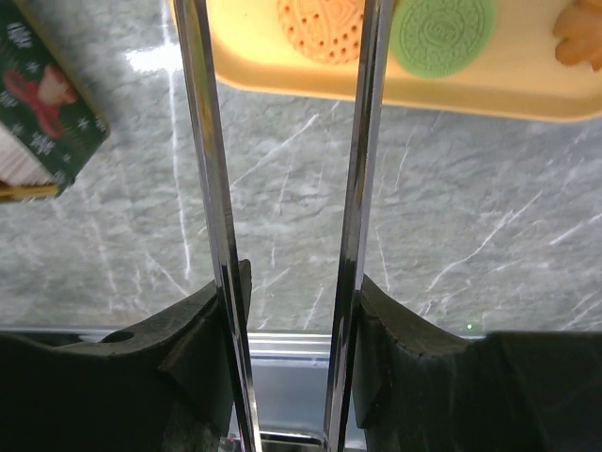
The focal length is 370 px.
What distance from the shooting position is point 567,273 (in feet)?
0.954

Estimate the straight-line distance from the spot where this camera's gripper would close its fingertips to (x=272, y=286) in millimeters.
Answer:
209

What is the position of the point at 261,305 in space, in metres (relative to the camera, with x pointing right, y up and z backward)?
(-0.047, -0.084, -0.382)

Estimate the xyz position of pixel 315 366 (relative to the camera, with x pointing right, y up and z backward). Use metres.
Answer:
(0.010, -0.187, -0.484)

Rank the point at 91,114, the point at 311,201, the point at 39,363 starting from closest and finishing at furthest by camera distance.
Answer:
the point at 39,363 → the point at 91,114 → the point at 311,201

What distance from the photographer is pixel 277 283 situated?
34.8cm

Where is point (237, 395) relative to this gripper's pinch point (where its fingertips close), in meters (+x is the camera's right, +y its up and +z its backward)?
(-0.017, -0.035, 0.034)

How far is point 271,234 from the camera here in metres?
0.294

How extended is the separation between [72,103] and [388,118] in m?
0.178

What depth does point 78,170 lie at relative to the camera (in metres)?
0.212

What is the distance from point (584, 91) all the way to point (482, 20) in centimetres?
6.9

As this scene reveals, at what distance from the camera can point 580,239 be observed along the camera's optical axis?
0.261m

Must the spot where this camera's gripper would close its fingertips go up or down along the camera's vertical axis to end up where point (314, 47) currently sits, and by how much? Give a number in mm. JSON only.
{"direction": "up", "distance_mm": 99}

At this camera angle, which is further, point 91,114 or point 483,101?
point 91,114

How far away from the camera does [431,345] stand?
2.71 inches

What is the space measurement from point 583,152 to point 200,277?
31.2 centimetres

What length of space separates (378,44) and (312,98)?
12.5 cm

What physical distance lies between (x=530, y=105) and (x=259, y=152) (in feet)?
0.497

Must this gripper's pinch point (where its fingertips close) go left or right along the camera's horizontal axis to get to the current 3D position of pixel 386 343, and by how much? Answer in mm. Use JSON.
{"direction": "right", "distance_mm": 20}

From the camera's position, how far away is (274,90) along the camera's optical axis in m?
0.186

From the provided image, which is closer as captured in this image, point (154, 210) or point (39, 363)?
point (39, 363)

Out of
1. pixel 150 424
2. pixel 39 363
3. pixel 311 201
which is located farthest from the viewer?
pixel 311 201

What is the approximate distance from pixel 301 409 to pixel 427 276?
17.28 inches

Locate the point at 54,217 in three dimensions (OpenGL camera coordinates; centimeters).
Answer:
(-21.5, 0.6, -30.9)

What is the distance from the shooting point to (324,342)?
0.430m

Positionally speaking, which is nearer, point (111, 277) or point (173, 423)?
point (173, 423)

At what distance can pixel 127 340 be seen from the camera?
7.2cm
